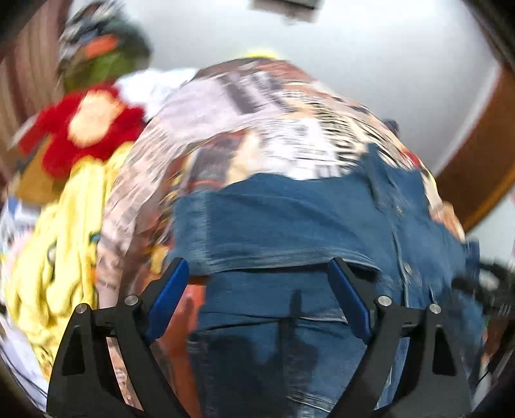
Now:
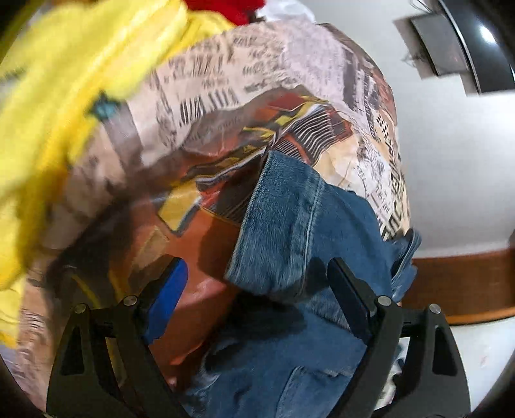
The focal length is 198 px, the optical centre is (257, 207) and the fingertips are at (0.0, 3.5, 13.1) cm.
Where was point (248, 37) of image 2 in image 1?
[139, 150]
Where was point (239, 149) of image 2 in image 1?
[164, 213]
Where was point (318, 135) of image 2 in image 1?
[216, 162]
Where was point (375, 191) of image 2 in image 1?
[297, 152]
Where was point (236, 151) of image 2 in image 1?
[162, 215]
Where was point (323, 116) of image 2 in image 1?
[208, 151]
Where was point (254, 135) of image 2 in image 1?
[167, 200]
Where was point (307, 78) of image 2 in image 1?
[196, 132]
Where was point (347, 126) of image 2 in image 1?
[237, 136]
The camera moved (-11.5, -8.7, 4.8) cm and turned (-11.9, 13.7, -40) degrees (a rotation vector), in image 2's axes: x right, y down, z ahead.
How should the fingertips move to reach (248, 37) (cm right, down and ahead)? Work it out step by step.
Same point in image 1: (139, 150)
Lens distortion: too large to triangulate
Estimated depth ≈ 14.7 cm
Right of the camera ≈ -1.0 cm
Down from the camera ≈ -17.5 cm
Offset = (right, down, depth) − fingertips = (-1.0, -17.5, 14.7) − (0.0, 3.5, 13.1) = (-1.0, -21.0, 1.6) cm
Would closing now pinch that exact spot? no
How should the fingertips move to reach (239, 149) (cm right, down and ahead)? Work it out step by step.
Same point in image 1: (164, 213)
Lens distortion: too large to triangulate
Estimated depth ≈ 14.2 cm
Right of the camera = (x − centre x) × depth ÷ focal length = (239 − 257) × 14.2 ÷ 198 = -1.3 cm
Down from the camera = (y − centre y) × depth ÷ focal length = (149 − 207) × 14.2 ÷ 198 = -4.2 cm
Offset = (right, down, depth) − fingertips = (-1.3, -4.2, 14.2) − (0.0, 3.5, 13.1) = (-1.3, -7.7, 1.1) cm
Would closing now pinch that exact spot? no
